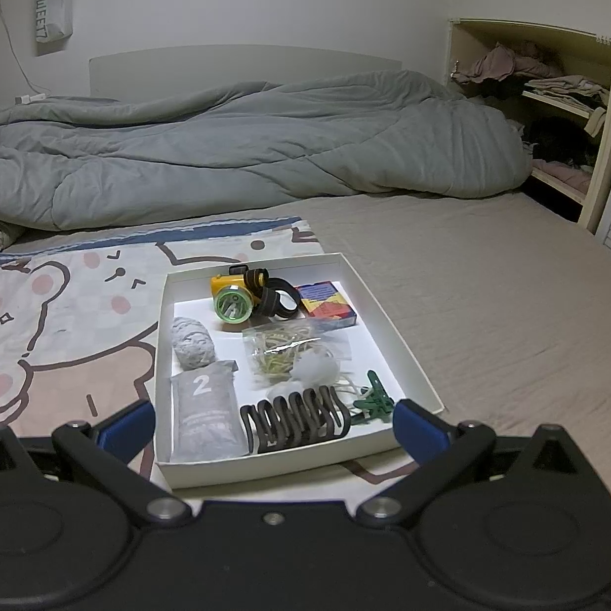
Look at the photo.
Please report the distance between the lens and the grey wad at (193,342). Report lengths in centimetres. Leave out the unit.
41.3
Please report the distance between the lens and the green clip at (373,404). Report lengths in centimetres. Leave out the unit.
35.9
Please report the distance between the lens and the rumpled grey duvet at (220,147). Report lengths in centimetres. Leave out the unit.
79.9
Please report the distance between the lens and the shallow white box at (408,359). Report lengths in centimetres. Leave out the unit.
38.5
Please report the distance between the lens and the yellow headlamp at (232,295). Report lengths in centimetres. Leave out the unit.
46.4
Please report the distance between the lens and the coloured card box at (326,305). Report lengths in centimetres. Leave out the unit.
50.1
